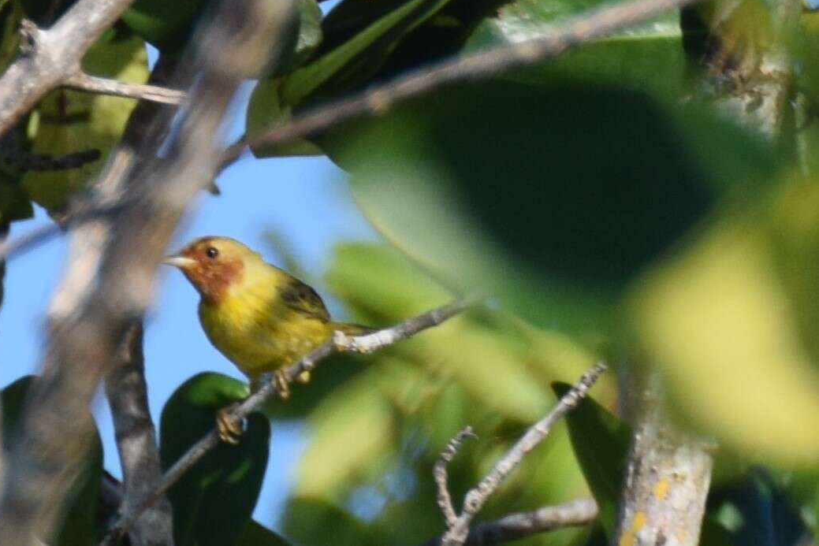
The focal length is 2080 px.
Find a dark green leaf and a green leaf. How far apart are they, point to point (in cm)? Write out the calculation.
Dark green leaf: pixel (600, 451), depth ~ 72.1 cm
Green leaf: pixel (83, 120), depth ~ 87.4 cm
Difference across the image ~ 23.4 cm
Depth difference = 87.4 - 72.1 = 15.3 cm
Total distance = sqrt(difference across the image**2 + depth difference**2) = sqrt(23.4**2 + 15.3**2) = 28.0 cm
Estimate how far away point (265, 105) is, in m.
0.79
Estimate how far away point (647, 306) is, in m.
0.46
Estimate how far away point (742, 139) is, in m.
0.46
